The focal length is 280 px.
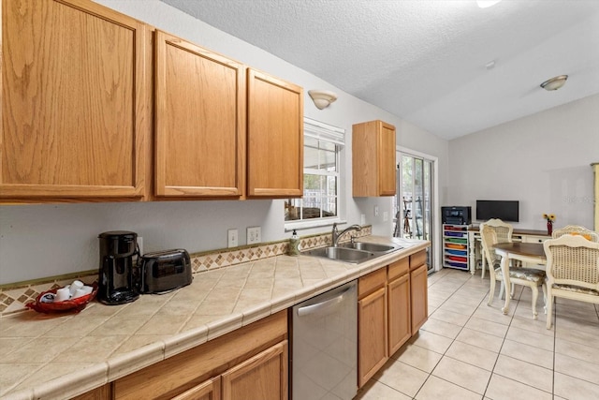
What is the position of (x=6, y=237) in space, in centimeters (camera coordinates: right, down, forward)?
(-116, 15, 112)

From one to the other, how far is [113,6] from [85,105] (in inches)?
26.6

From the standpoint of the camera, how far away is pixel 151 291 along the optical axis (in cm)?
131

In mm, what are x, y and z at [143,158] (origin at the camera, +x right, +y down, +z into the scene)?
(-651, -172, 1184)

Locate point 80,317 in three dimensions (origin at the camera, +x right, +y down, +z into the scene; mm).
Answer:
(-822, 438, 1062)

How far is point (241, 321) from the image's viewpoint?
110 cm

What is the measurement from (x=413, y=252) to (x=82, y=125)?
2372mm

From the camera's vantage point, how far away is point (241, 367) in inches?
44.7

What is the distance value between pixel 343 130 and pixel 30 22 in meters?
2.32

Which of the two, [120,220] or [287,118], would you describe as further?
[287,118]

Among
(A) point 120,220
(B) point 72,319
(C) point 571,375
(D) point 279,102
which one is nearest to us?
(B) point 72,319

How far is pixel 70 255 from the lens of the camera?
126 centimetres

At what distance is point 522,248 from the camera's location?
10.8 feet

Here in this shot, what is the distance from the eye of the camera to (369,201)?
10.5 feet

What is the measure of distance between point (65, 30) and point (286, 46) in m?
1.37

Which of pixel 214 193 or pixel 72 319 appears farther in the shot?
pixel 214 193

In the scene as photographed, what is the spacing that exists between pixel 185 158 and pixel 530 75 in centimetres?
393

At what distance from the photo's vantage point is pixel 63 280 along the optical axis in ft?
4.05

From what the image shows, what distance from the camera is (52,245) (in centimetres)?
122

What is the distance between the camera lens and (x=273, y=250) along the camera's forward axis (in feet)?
6.89

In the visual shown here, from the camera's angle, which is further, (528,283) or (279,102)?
(528,283)

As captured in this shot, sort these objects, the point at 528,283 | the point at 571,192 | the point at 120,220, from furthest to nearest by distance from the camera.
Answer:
the point at 571,192, the point at 528,283, the point at 120,220

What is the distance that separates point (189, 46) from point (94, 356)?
4.21ft
